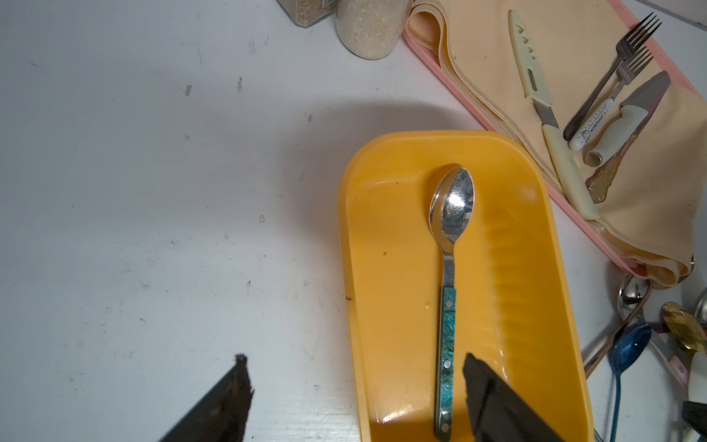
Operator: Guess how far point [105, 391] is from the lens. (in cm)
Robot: 18 cm
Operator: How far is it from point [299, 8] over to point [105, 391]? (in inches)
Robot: 12 in
